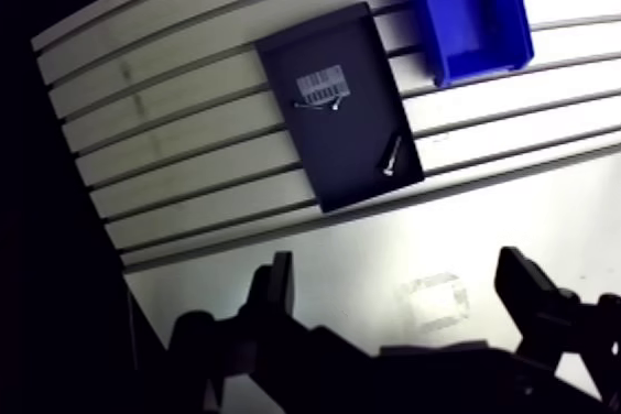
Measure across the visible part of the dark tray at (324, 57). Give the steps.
Physical size ~ 12.9 cm
Edges: (288, 128), (397, 89)
Apparent size = sqrt((397 - 288)**2 + (128 - 89)**2) = 116 px
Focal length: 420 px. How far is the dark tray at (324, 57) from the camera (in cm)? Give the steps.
Depth = focal length * physical size / apparent size = 420 * 12.9 / 116 = 46.7 cm
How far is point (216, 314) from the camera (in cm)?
57.8
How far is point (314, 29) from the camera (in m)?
0.405
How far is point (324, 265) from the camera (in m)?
0.542
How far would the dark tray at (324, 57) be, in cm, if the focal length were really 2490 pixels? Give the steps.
Depth = focal length * physical size / apparent size = 2490 * 12.9 / 116 = 276.9 cm
